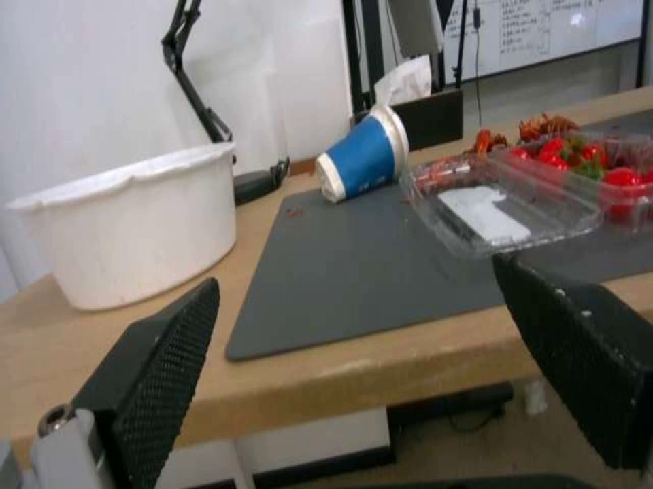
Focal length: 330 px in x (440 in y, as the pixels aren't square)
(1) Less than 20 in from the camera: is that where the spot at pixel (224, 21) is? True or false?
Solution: false
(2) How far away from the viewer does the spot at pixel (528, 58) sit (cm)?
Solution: Roughly 246.4 cm from the viewpoint.
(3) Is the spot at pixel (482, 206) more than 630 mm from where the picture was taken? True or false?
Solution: false
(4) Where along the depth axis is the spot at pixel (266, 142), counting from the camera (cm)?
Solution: The depth is 79.9 cm.
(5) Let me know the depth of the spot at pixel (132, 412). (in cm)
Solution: It's about 6.9 cm away.
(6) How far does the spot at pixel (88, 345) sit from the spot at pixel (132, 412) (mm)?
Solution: That's roughly 283 mm.
